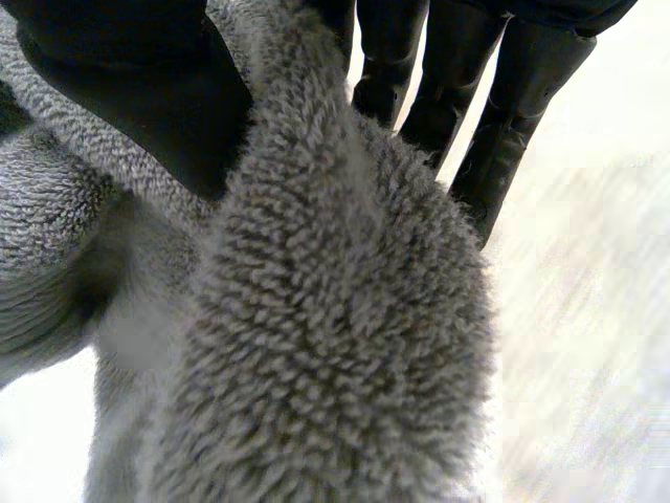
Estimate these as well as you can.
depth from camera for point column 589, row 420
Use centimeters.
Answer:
49.6cm.
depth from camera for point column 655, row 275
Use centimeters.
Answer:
49.2cm.
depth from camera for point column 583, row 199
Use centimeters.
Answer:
52.5cm.
